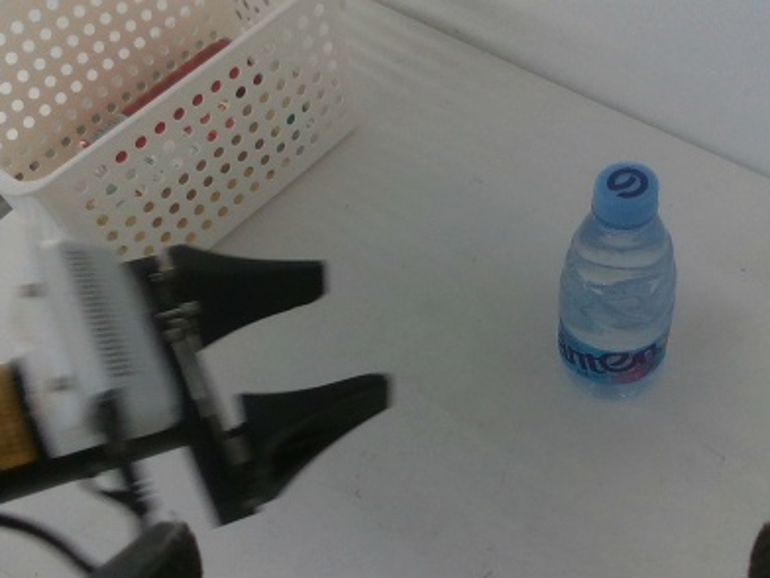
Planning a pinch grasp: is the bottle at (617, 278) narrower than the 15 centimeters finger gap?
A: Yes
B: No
A
